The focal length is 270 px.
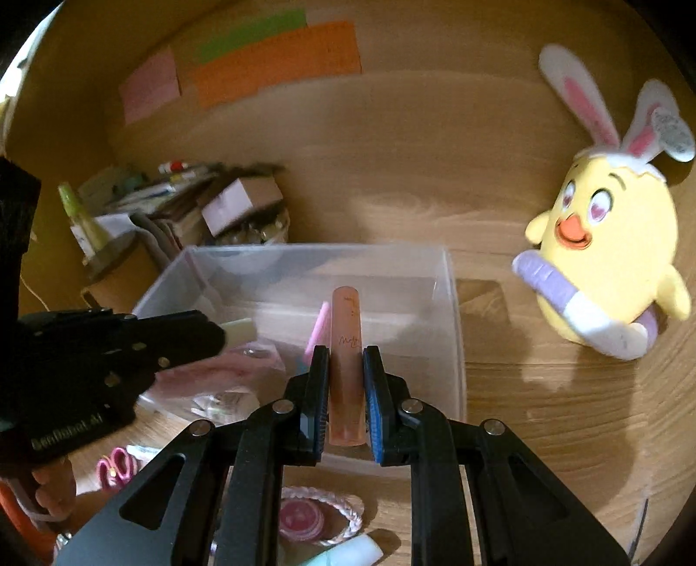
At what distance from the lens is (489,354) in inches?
8.01

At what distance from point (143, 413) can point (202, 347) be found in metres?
0.18

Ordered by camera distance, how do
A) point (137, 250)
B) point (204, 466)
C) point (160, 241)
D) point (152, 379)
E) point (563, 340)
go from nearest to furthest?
point (204, 466) < point (152, 379) < point (563, 340) < point (137, 250) < point (160, 241)

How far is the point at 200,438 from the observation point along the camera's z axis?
6.1 centimetres

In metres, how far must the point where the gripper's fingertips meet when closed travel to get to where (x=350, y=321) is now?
0.03

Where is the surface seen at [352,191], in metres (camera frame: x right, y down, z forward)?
(0.012, -0.114, 0.298)

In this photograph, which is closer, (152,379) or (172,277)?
(152,379)

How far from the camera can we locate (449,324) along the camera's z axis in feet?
0.51

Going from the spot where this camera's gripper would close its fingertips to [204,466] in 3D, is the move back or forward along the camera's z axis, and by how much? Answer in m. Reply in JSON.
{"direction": "back", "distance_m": 0.077}

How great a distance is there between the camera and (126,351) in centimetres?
8.5

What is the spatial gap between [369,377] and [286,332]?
0.17 metres

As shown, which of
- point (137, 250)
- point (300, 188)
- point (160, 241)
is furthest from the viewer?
point (300, 188)

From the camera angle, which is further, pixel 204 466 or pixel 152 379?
pixel 152 379

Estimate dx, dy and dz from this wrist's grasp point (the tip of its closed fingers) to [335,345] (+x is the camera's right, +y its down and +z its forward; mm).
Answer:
(-5, -9, 2)

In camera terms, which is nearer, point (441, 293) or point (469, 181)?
point (441, 293)

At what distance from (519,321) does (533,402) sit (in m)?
0.09

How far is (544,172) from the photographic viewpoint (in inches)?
8.20

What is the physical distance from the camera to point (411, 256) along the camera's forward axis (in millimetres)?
204

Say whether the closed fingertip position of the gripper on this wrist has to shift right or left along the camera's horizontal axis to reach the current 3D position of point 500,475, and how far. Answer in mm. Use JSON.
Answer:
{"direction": "right", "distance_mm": 38}

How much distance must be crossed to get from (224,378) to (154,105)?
397mm

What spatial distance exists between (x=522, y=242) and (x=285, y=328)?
293 mm

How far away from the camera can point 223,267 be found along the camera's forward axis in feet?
0.85

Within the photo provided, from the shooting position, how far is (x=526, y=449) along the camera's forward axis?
53 millimetres

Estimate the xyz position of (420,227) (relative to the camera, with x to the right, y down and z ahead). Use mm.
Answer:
(93, -74, 305)

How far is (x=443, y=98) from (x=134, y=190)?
462 millimetres

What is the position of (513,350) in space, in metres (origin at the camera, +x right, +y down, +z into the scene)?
(0.152, 0.054, 0.200)

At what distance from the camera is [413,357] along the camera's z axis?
215 millimetres
